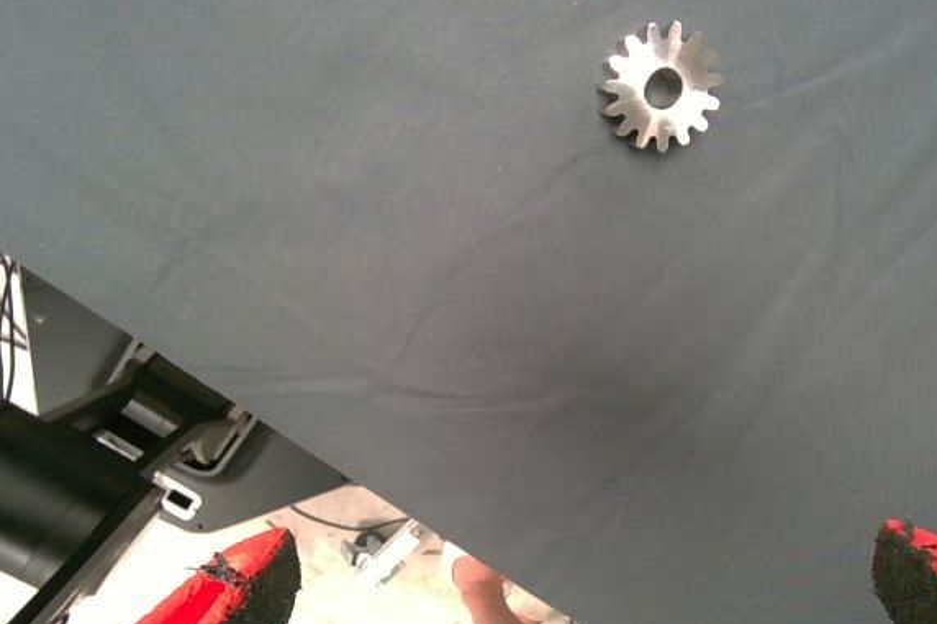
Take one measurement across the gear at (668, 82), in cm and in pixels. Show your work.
Physical size ~ 4.5 cm
Edge pixels: (618, 116), (713, 53)
Size in the image = sqrt((713 - 618)**2 + (116 - 53)**2) = 114 px
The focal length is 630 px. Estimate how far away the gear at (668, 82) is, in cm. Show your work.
Depth = focal length * physical size / size in the image = 630 * 4.5 / 114 = 24.9 cm
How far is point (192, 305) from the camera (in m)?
0.31
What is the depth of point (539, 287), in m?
0.32
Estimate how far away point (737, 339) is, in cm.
33.3
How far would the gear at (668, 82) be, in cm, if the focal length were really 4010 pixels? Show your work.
Depth = focal length * physical size / size in the image = 4010 * 4.5 / 114 = 158.3 cm
